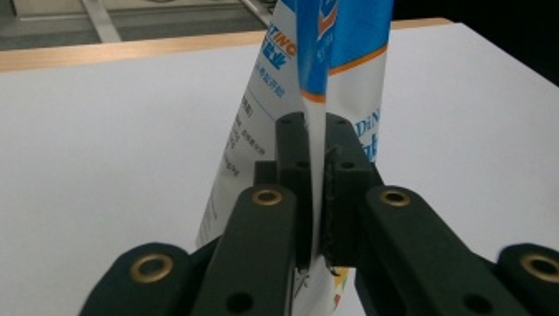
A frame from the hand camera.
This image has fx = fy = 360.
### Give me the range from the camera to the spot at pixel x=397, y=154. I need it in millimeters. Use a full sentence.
The depth of the spot at pixel x=397, y=154 is 294 mm.

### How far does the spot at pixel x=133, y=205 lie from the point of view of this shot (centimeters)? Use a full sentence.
The camera is separated from the spot at pixel x=133, y=205 by 20.0 cm.

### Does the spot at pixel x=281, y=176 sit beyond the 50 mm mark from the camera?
Yes

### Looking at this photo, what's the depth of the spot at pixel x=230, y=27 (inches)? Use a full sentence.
The spot at pixel x=230, y=27 sits 64.6 in from the camera.

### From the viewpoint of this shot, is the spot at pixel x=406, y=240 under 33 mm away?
No

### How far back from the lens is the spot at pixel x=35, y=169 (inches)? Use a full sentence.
The distance from the camera to the spot at pixel x=35, y=169 is 7.8 in.

